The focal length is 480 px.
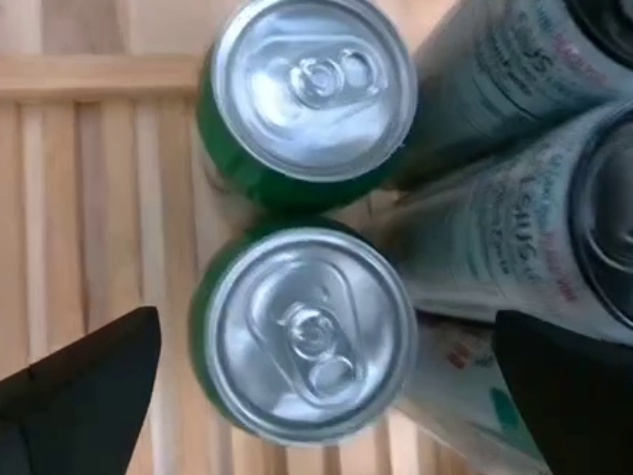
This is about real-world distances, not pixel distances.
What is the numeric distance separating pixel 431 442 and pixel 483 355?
11.9 centimetres

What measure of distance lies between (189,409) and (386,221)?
0.436 feet

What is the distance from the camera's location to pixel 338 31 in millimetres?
124

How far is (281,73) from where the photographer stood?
0.397 feet

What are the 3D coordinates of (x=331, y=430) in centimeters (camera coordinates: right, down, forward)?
(0.4, 4.9, 11.9)

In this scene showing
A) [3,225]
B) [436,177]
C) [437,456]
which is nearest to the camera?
[436,177]

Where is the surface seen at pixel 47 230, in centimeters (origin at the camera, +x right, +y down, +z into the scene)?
(-13.0, -0.4, 22.2)

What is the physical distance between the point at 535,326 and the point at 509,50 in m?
0.07

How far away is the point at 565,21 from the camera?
0.11 metres

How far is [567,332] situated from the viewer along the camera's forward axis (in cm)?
9.3

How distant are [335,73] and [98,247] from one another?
15.9 cm

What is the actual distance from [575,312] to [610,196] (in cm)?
2.6

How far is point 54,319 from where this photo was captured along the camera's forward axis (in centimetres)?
21.9

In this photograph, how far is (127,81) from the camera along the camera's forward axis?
0.22 metres

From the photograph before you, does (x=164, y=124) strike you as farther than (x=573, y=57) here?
Yes

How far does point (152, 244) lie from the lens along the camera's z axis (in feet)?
0.76

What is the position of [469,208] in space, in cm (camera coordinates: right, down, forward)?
(4.4, -0.8, 13.8)

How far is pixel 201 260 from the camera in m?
0.24

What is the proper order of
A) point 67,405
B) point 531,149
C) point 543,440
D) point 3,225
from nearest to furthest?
1. point 67,405
2. point 543,440
3. point 531,149
4. point 3,225

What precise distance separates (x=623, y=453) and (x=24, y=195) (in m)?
0.25

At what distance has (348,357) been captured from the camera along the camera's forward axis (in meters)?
0.12

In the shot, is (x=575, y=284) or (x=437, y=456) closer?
(x=575, y=284)

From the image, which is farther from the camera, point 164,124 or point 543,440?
point 164,124
